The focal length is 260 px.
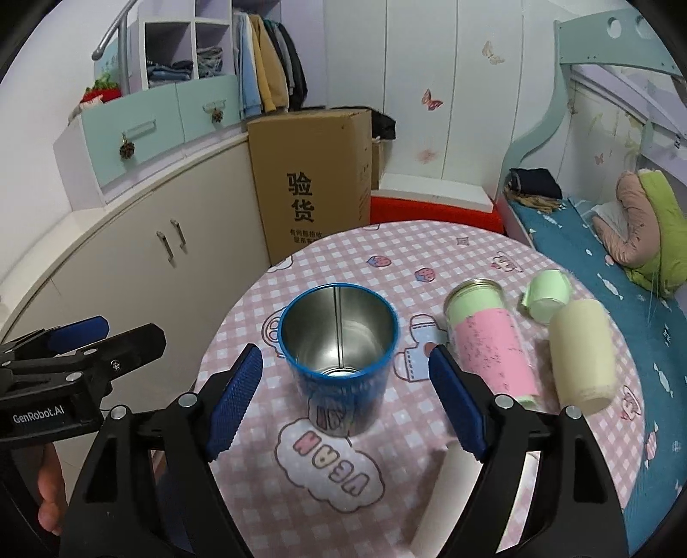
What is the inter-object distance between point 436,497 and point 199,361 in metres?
0.996

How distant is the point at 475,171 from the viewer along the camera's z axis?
4.620ft

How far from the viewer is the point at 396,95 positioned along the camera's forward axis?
1241 mm

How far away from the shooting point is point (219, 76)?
748 mm

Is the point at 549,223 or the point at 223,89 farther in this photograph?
the point at 549,223

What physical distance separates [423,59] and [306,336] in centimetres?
160.8

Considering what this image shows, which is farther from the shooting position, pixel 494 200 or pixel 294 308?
pixel 494 200

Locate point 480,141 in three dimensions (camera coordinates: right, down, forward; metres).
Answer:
(0.825, -0.826, 1.278)

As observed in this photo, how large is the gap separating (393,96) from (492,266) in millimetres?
1371

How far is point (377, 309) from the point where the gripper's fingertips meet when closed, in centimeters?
3.9

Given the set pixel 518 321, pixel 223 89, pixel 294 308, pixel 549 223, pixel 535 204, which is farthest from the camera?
pixel 535 204

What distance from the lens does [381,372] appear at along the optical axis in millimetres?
130

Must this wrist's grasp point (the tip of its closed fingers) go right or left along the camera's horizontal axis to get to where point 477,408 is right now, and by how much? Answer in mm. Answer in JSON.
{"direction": "right", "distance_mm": 41}

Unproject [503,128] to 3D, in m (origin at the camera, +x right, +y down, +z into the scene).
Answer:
(0.953, -0.895, 1.172)

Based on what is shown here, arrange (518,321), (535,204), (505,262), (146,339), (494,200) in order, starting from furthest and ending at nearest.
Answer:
(494,200) > (535,204) > (505,262) > (518,321) > (146,339)

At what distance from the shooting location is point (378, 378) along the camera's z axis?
0.432 feet

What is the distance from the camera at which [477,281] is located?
0.237 m

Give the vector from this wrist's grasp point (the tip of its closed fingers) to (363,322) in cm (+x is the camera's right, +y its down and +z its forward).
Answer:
(1.2, -0.9, 4.0)

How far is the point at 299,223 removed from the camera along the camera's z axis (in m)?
1.123

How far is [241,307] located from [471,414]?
28.9 cm

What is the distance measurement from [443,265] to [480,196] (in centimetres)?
123.1

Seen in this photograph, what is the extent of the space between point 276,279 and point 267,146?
0.796 meters

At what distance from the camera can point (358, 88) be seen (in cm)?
125.7

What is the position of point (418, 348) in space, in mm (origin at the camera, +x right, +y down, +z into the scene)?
(77, 71, 256)

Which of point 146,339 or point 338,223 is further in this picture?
point 338,223

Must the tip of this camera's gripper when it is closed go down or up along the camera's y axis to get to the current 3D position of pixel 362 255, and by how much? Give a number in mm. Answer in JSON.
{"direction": "up", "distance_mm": 70}

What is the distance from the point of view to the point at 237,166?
3.031 ft
